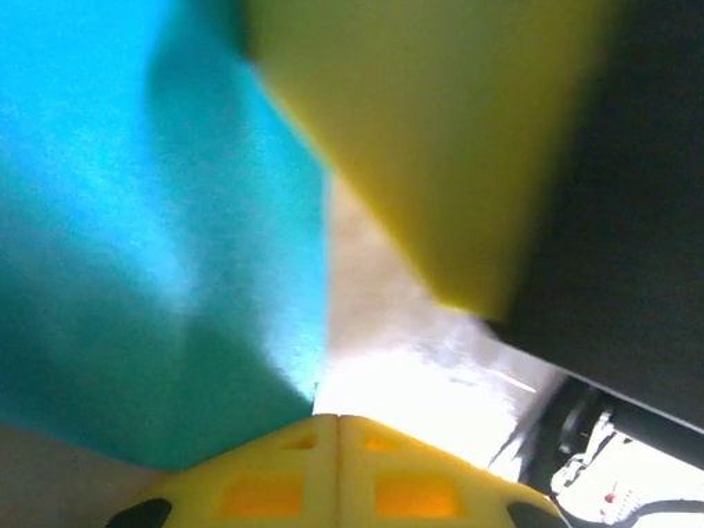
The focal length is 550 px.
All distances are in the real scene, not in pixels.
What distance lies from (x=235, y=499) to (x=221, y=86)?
52mm

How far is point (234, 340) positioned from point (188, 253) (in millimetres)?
16

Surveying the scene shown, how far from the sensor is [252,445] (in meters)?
0.079

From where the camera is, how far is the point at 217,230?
0.062m

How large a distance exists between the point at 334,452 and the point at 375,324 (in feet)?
0.099

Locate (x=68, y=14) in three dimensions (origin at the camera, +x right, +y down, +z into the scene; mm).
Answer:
(-23, -20, 43)

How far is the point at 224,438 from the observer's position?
0.079 meters

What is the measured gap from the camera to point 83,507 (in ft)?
0.207

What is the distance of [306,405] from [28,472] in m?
0.045

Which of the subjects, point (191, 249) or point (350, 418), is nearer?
point (191, 249)

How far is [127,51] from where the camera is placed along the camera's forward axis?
1.86 inches

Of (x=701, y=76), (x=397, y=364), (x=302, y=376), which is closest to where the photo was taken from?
(x=701, y=76)

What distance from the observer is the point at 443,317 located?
0.125 metres

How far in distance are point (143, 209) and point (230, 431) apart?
0.128ft

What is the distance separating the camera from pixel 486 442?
197 millimetres

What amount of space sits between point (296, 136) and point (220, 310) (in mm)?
24

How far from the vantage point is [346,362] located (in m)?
0.099

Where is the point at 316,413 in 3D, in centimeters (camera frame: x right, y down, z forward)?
(-0.6, 2.5, 9.2)

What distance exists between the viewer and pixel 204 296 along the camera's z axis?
0.213 feet

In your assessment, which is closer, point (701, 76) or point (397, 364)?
point (701, 76)

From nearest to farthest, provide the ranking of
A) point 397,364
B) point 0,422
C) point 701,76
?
point 701,76, point 0,422, point 397,364

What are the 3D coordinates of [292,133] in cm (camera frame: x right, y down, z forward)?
(-0.7, -1.6, 6.5)
